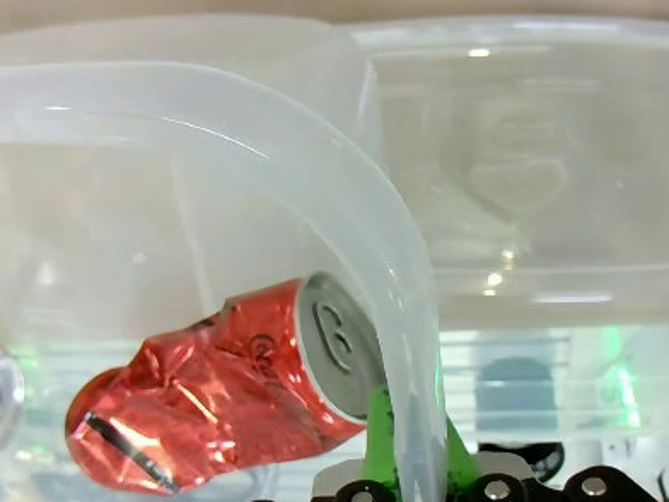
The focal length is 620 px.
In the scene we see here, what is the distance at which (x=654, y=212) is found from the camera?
33.6 cm

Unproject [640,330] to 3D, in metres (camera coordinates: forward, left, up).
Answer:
(0.374, -0.203, -0.051)

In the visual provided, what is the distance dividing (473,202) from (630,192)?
3.72 inches

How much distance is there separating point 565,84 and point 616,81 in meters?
0.029

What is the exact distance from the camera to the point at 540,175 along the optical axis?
339mm

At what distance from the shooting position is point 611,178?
0.332 meters

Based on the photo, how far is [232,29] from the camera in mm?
326

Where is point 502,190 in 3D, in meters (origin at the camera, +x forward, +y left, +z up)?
(0.348, -0.097, 0.036)

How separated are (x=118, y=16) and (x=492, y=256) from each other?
0.269m

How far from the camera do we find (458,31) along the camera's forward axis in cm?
31.1

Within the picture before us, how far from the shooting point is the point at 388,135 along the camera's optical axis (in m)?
0.344

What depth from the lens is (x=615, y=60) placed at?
0.301 meters

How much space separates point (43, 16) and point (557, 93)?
311 mm

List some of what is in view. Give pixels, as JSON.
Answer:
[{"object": "crushed red can", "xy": [232, 386]}]

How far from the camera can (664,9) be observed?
28.2 centimetres
